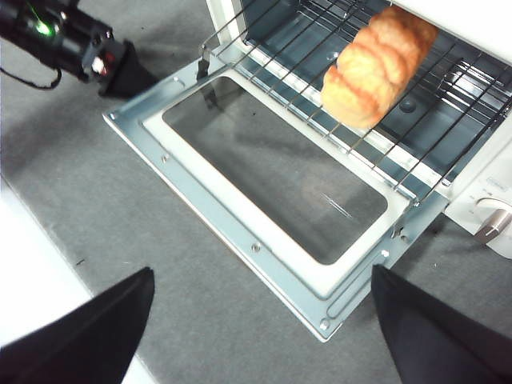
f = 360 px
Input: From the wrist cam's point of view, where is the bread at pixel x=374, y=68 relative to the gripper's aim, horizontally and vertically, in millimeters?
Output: 83 mm right, then 60 mm up
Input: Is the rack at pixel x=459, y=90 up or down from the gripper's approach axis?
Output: up
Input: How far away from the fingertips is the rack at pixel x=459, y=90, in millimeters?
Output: 341 mm
